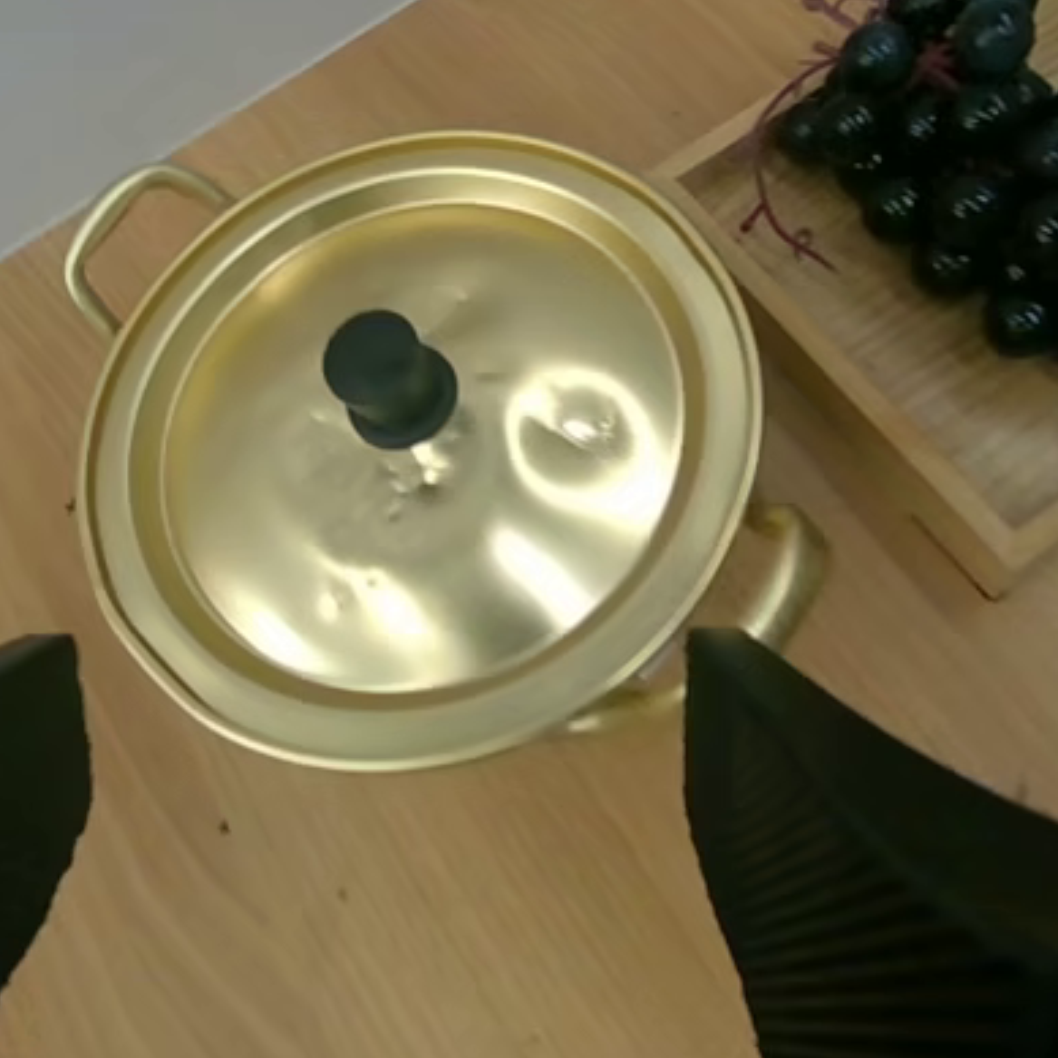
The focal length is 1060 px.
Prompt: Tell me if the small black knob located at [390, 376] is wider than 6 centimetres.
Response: no

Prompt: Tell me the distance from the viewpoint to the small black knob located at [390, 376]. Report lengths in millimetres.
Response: 234 millimetres

